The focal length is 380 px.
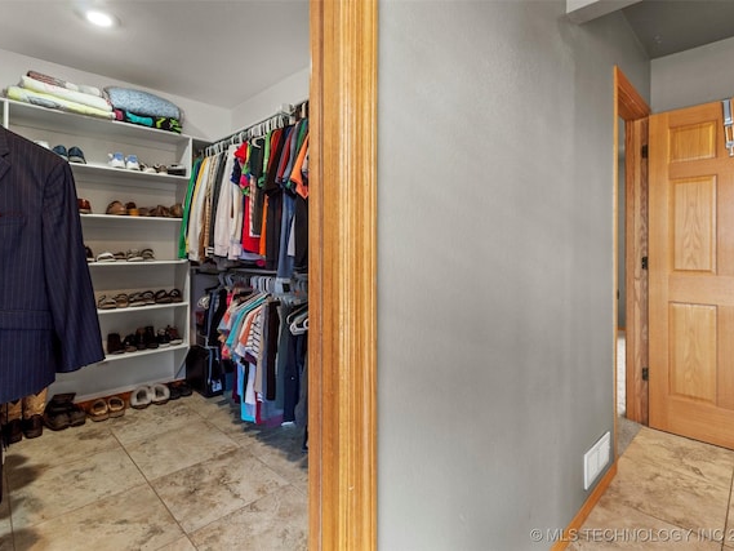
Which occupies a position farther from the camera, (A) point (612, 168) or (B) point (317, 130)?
(A) point (612, 168)

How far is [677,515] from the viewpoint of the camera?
1.74m

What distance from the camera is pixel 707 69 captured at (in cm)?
242

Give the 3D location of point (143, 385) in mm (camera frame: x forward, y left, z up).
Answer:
(2946, 1772, -870)

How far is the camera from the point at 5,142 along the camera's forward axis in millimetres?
1143

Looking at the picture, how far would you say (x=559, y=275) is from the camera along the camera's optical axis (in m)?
1.47

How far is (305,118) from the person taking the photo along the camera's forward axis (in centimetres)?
190

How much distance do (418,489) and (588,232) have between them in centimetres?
139

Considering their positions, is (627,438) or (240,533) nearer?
(240,533)

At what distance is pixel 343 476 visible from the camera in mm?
726

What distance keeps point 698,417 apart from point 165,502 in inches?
120

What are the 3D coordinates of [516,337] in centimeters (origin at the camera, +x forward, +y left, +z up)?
(121, -47, -19)

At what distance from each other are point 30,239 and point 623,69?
2847 mm

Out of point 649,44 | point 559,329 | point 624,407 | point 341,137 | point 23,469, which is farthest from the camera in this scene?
point 624,407

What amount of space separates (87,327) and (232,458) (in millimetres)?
1126

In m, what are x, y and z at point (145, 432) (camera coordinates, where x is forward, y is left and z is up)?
(2.33, 1.40, -0.99)

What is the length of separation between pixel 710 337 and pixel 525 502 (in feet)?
6.25

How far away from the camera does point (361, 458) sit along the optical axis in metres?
0.74

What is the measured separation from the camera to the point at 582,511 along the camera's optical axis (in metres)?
1.66

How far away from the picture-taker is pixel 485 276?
1.08 metres

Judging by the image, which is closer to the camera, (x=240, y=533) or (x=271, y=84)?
(x=240, y=533)

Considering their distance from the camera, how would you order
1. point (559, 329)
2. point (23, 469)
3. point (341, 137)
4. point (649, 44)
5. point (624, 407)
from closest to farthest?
point (341, 137)
point (559, 329)
point (23, 469)
point (649, 44)
point (624, 407)

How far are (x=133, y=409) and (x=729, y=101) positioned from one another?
4.27 metres
